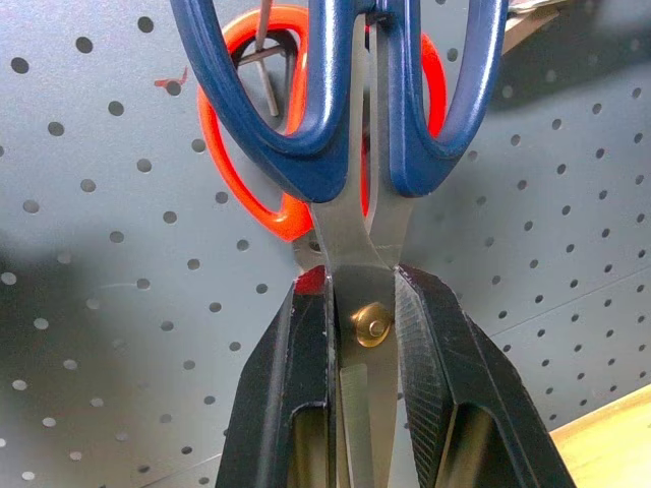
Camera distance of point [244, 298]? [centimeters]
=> 21.7 centimeters.
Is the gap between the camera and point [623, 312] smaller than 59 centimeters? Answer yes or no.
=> Yes.
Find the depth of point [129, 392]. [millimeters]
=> 224 millimeters.
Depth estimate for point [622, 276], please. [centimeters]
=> 27.3 centimeters.
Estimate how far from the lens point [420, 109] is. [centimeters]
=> 8.8 centimeters.
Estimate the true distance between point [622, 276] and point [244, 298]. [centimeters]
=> 25.4 centimeters.
